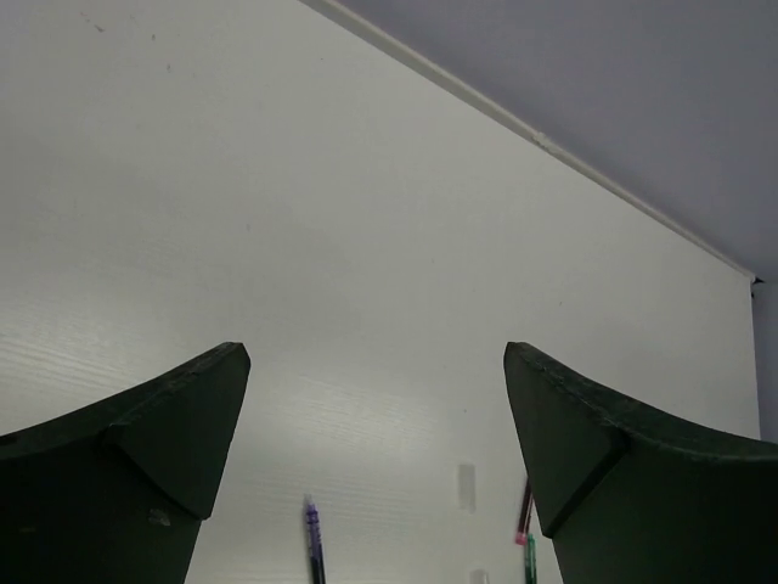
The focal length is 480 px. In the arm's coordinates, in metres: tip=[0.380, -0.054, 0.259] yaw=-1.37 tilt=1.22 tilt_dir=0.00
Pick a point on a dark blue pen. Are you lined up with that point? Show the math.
Dark blue pen: at (311, 516)
Spot straight below the gripper: (223, 399)
Error right in the image ≈ 0.074 m
Error up in the image ≈ -0.088 m
Image right, in the arm's axes = (cos(yaw), sin(yaw)) = (cos(-1.37), sin(-1.37)) = (0.199, -0.980)
Image up, in the arm's axes = (-sin(yaw), cos(yaw)) = (0.980, 0.199)
Move = error right · image right + error up · image up = 0.074 · (0.199, -0.980) + (-0.088) · (0.980, 0.199) = (-0.072, -0.090) m
Goal = tip + move = (0.380, -0.054) + (-0.072, -0.090) = (0.308, -0.144) m
Distance to move = √((-0.072)² + (-0.090)²) = 0.115 m
Lined up (within 0.02 m)? 0.115 ≥ 0.02, so no
